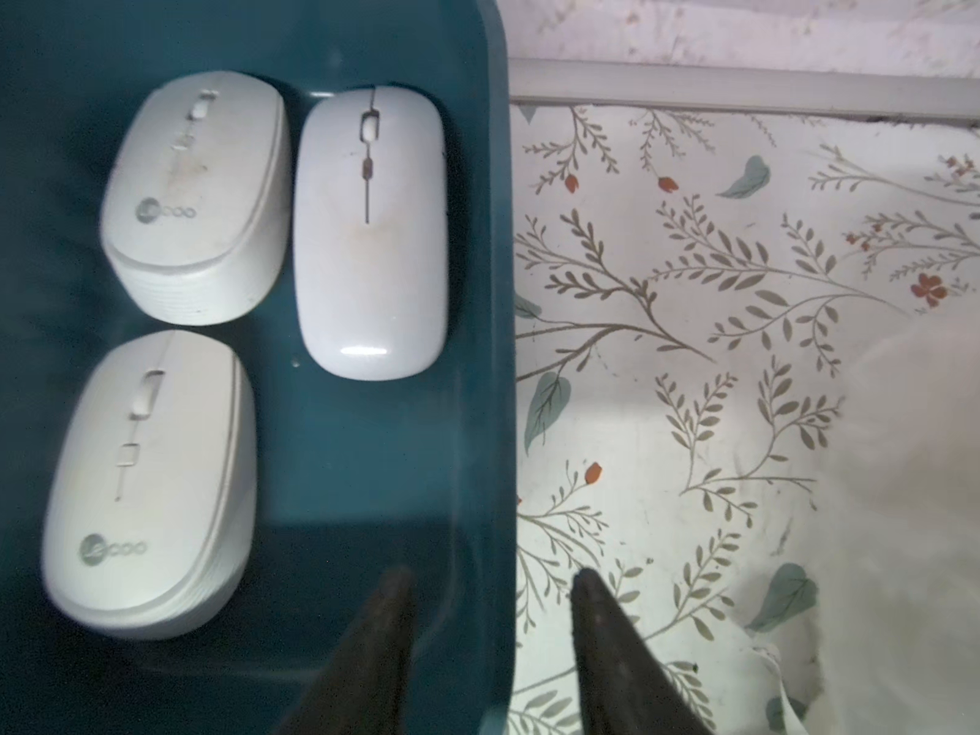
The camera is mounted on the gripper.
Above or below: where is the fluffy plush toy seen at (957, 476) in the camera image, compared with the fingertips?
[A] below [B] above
B
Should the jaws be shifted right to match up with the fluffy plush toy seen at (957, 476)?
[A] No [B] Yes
B
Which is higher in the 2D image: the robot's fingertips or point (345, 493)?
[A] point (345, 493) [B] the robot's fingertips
A
